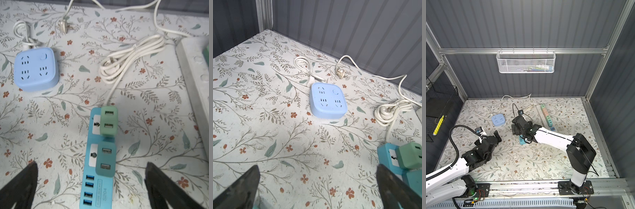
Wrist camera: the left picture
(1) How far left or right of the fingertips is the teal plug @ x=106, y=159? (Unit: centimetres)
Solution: right 2.0 cm
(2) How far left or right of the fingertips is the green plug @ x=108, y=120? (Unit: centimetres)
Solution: right 2.7 cm
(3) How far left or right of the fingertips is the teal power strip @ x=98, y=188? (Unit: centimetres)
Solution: right 1.3 cm
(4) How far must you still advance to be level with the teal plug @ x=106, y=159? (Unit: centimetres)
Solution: around 4.5 cm
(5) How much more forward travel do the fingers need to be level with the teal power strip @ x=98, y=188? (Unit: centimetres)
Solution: around 4.5 cm
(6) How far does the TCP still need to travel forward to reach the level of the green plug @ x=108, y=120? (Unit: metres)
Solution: around 0.081 m
